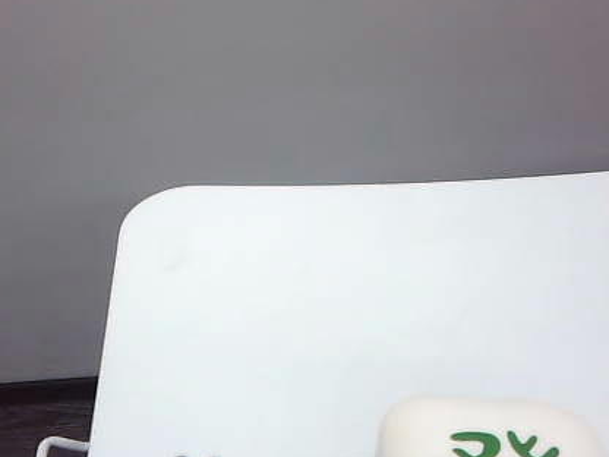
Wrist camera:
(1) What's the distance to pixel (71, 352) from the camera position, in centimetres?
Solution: 106.6 centimetres.
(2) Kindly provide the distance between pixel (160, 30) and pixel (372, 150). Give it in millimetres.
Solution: 304 millimetres.
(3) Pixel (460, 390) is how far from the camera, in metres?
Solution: 0.341 metres.
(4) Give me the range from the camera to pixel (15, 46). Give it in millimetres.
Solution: 717 millimetres.
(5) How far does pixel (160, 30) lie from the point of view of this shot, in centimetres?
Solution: 72.1 centimetres.
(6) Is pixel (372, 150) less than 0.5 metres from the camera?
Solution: Nope.
